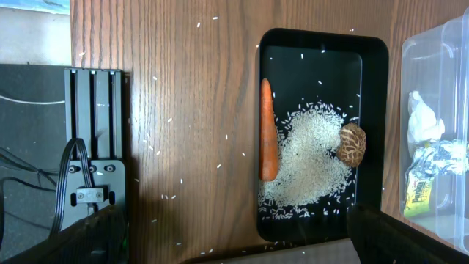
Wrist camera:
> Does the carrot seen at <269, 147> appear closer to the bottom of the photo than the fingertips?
No.
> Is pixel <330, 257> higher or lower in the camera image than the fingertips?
Lower.
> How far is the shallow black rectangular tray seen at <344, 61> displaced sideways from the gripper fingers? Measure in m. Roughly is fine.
Right by 0.16 m.
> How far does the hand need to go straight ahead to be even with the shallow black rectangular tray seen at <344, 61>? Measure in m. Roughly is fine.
0.29 m.
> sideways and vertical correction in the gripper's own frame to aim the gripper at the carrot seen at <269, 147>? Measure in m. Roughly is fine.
Right by 0.04 m, down by 0.08 m.
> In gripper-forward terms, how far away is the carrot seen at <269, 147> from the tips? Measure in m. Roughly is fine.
0.20 m.
